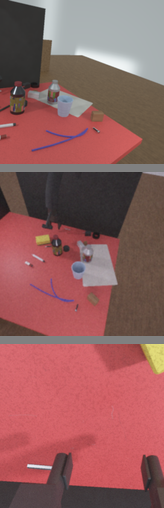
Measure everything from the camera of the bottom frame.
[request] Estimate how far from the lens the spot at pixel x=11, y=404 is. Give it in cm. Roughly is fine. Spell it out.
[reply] seventeen centimetres
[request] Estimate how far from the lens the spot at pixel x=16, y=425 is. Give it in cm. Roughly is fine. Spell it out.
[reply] eighteen centimetres
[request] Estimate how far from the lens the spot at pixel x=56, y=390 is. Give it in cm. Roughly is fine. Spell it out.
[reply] fifteen centimetres
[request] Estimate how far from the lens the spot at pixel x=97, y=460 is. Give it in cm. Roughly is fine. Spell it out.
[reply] twenty centimetres
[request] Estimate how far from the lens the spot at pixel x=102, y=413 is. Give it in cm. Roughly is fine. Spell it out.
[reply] sixteen centimetres
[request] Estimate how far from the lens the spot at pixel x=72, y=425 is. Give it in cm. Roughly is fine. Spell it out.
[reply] eighteen centimetres
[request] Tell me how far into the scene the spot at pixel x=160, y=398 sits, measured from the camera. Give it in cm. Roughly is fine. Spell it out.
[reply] fourteen centimetres
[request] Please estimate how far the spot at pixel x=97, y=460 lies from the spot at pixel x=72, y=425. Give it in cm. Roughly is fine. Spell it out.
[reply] five centimetres
